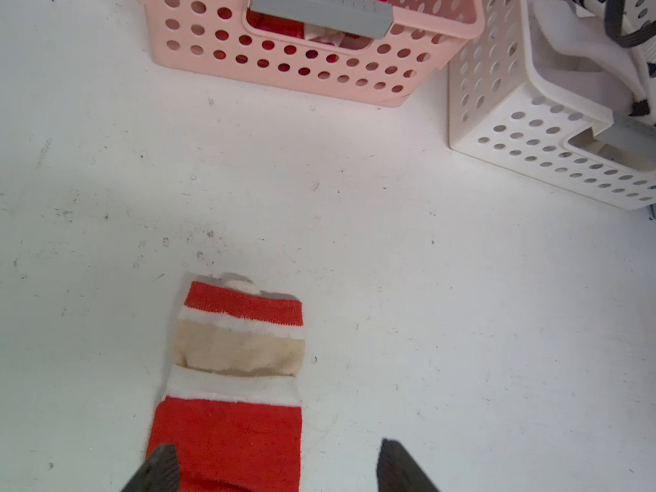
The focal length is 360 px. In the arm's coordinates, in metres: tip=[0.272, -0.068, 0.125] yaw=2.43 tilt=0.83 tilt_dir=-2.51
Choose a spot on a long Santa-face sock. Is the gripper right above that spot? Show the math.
Long Santa-face sock: at (228, 414)
Where the gripper would land: (233, 423)
Offset right in the picture ≈ -0.003 m
Offset up in the picture ≈ 0.005 m
Picture right, in the arm's axes = (cos(yaw), sin(yaw)) = (cos(2.43), sin(2.43)) = (-0.757, 0.653)
Picture up, in the arm's axes = (-sin(yaw), cos(yaw)) = (-0.653, -0.757)
Move = offset right × picture right + offset up × picture up = -0.003 × (-0.757, 0.653) + 0.005 × (-0.653, -0.757) = (-0.001, -0.006) m
New position = tip + move = (0.272, -0.068) + (-0.001, -0.006) = (0.271, -0.074) m
Distance to move = √((-0.001)² + (-0.006)²) = 0.006 m
Lined up (within 0.02 m)? 0.006 < 0.02, so yes
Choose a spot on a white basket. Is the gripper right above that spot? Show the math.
White basket: at (514, 117)
Where the gripper would land: (233, 423)
Offset right in the picture ≈ 0.180 m
Offset up in the picture ≈ 0.182 m
Picture right, in the arm's axes = (cos(yaw), sin(yaw)) = (cos(2.43), sin(2.43)) = (-0.757, 0.653)
Picture up, in the arm's axes = (-sin(yaw), cos(yaw)) = (-0.653, -0.757)
Move = offset right × picture right + offset up × picture up = 0.180 × (-0.757, 0.653) + 0.182 × (-0.653, -0.757) = (-0.255, -0.020) m
New position = tip + move = (0.272, -0.068) + (-0.255, -0.020) = (0.017, -0.088) m
Distance to move = √((-0.255)² + (-0.020)²) = 0.256 m
Lined up (within 0.02 m)? 0.256 ≥ 0.02, so no
